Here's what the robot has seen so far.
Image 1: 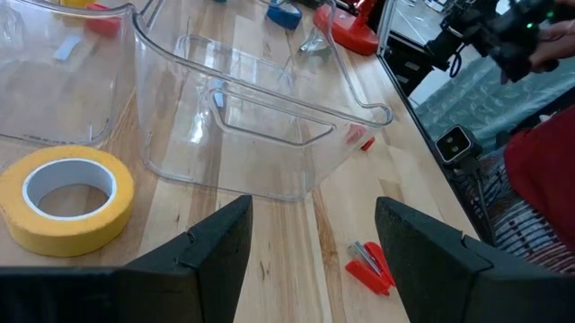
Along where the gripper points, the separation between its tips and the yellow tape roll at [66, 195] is 7.1 centimeters.
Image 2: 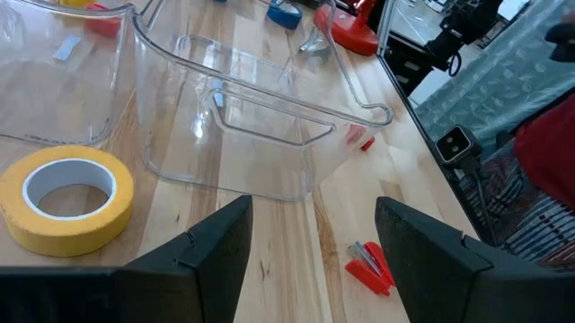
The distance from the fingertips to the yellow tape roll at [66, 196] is 17.2 centimeters.
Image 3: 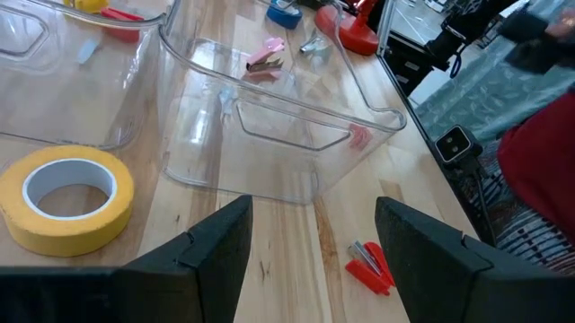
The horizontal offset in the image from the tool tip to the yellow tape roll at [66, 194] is 15.6 centimeters to the left.
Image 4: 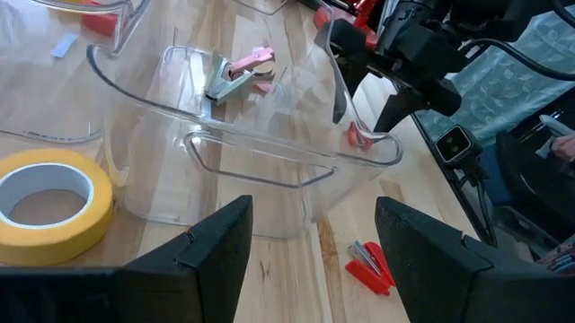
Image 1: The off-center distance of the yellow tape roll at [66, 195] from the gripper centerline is 15.5 centimeters to the left.
